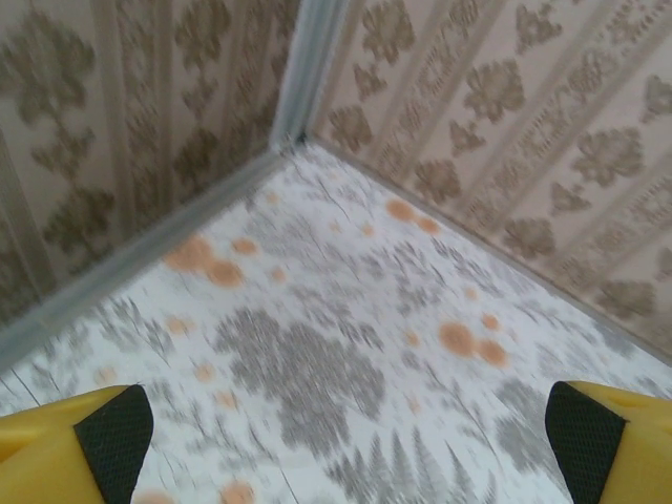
the metal corner post at (x=305, y=74) range from camera = 51.6 cm
distance from camera to point (x=482, y=342) = 43.0 cm
point (x=161, y=54) distance to camera = 32.8 cm
spatial distance point (x=161, y=54) to the metal corner post at (x=305, y=74) = 22.3 cm
nearest pick (point (x=245, y=353), point (x=297, y=162)) = point (x=245, y=353)
shallower of point (x=180, y=90) and point (x=366, y=482) = point (x=366, y=482)
